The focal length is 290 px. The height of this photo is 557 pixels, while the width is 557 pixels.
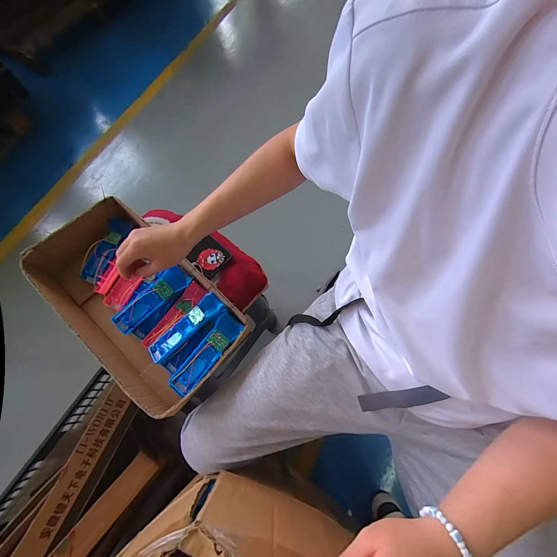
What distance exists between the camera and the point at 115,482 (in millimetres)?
658

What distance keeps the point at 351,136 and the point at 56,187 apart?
68.66 inches

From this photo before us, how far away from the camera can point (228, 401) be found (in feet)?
1.664

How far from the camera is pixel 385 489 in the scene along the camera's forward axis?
35.59 inches

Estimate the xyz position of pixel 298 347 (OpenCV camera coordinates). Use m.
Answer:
(0.034, 0.118, 0.488)

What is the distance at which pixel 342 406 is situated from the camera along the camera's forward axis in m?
0.469

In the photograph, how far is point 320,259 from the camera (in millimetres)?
1073

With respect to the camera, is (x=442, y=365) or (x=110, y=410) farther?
(x=110, y=410)

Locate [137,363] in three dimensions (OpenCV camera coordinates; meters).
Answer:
(-0.281, 0.170, 0.573)

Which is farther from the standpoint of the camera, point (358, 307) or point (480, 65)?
point (358, 307)

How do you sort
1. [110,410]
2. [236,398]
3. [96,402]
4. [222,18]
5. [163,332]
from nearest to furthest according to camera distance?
[236,398]
[163,332]
[110,410]
[96,402]
[222,18]

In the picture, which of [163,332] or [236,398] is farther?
[163,332]

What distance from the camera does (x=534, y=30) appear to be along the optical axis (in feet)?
0.427

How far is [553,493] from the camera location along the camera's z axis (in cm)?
29.4

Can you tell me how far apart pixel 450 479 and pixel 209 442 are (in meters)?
0.391

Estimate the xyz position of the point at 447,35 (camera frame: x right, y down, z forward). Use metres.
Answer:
(0.086, -0.124, 0.146)

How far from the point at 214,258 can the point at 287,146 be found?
315 millimetres

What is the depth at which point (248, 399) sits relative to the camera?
49.2 centimetres

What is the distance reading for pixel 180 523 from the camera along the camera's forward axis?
34.1cm

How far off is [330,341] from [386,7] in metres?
0.399

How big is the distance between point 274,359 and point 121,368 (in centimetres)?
28.1

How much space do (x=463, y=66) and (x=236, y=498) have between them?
1.704ft

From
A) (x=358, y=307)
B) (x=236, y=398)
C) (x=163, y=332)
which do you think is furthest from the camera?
(x=163, y=332)
